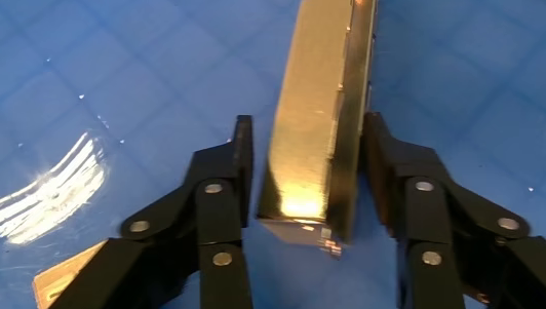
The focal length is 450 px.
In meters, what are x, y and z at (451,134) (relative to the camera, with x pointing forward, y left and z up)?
(0.178, -0.072, 0.008)

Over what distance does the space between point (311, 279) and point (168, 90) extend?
0.346ft

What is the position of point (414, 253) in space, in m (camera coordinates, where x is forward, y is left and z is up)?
(0.095, -0.030, -0.021)

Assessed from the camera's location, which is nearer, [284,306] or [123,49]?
[284,306]

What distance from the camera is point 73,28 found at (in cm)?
22.9

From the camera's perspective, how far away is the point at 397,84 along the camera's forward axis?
19.1 cm

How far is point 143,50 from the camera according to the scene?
218 mm

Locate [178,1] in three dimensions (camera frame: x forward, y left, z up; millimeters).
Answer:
(229, 49, 80)

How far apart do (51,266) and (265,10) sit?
147 mm

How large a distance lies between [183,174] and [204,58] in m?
0.059

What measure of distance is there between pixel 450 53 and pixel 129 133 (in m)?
0.146

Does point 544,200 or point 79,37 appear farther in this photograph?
point 79,37

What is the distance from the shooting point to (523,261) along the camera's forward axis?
93 mm

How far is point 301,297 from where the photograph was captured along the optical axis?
0.161 meters

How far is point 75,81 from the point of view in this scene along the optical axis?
21.4cm

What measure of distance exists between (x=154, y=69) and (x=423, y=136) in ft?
0.414

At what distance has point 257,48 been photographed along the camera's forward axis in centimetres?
20.9

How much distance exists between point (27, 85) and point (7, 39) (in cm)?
3.5

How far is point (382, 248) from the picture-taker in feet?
0.538

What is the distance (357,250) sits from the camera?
16.5 centimetres
